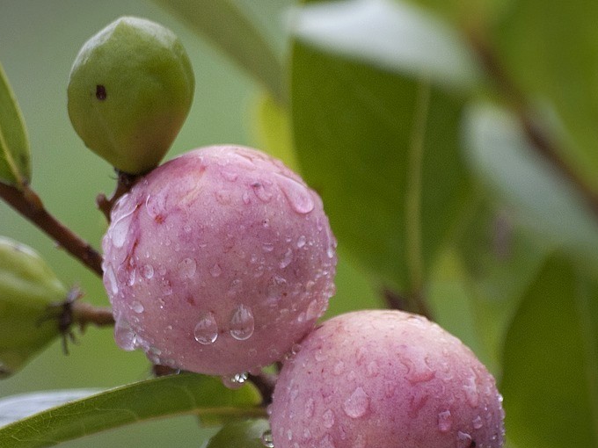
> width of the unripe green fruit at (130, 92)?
1.3 centimeters.
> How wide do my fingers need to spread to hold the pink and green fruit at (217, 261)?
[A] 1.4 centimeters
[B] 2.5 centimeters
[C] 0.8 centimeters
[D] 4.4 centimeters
B
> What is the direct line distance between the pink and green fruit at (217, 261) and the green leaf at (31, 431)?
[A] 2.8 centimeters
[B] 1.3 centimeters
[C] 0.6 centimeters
A
